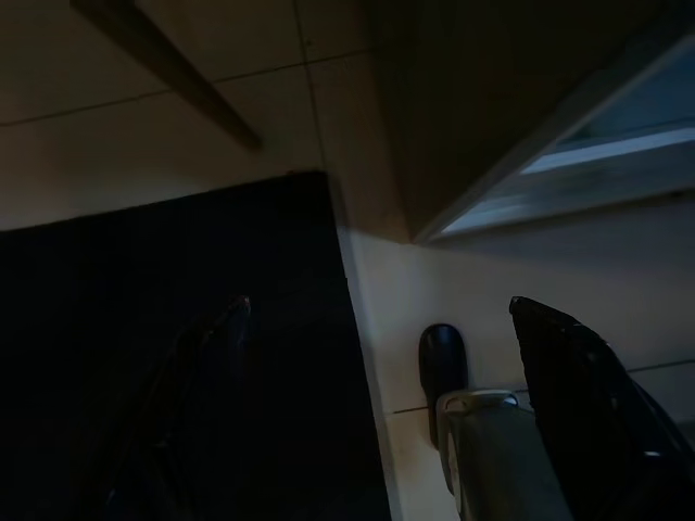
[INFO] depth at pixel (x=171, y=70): 34.2 cm
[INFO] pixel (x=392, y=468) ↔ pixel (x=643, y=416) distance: 57.1 cm
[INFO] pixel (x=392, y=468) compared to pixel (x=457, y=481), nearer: pixel (x=457, y=481)
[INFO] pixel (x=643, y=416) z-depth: 6.8 cm
